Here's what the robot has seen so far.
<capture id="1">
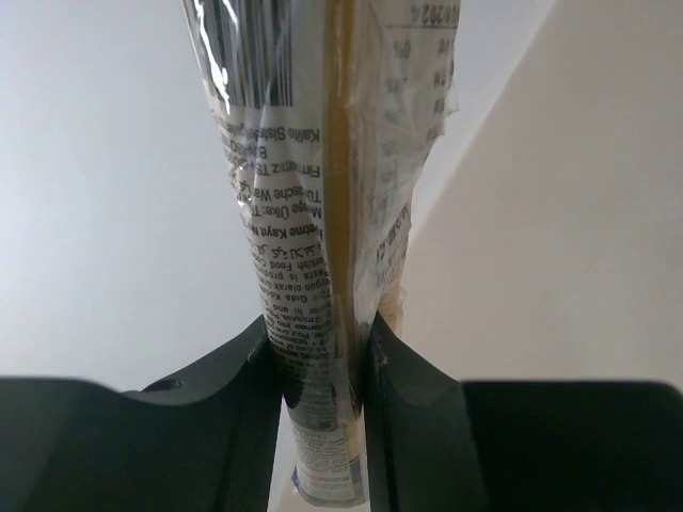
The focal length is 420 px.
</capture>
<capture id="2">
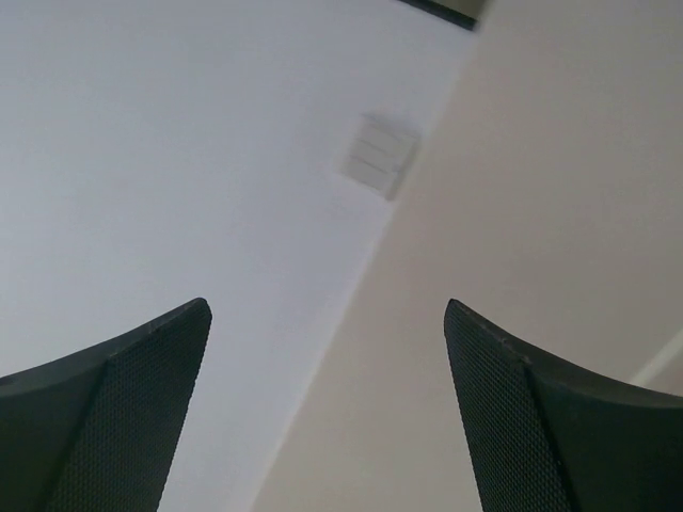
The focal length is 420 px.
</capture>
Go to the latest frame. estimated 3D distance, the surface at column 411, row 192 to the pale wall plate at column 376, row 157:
6.8 cm
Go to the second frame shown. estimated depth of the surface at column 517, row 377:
8.5 cm
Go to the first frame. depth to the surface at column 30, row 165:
46.3 cm
